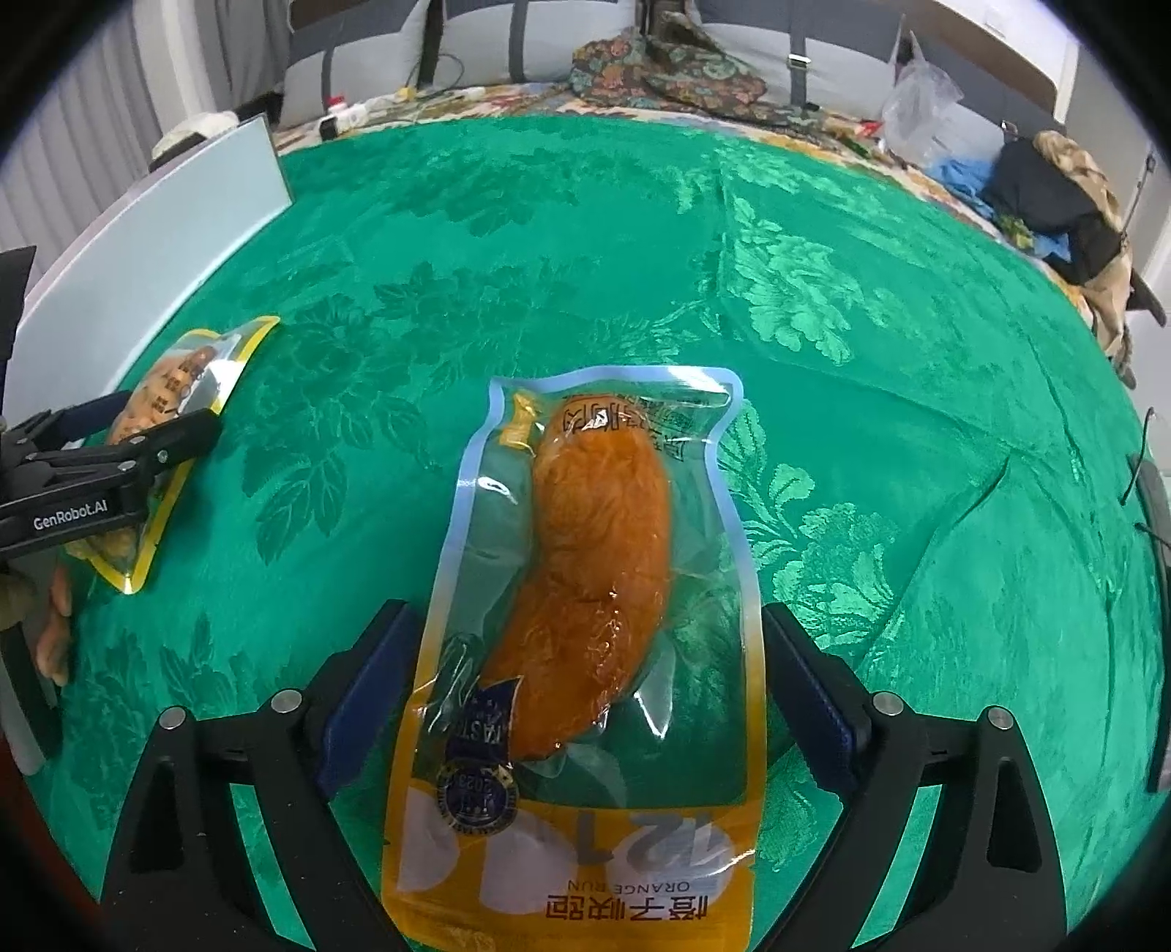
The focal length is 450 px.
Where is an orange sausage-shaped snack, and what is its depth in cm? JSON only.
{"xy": [591, 596], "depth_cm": 10.2}
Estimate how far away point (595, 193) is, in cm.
24.4
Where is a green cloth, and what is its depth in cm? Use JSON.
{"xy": [924, 460], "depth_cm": 14.0}
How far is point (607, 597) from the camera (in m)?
0.10
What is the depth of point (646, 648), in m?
0.11
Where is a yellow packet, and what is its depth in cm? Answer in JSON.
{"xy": [197, 375], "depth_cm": 15.3}
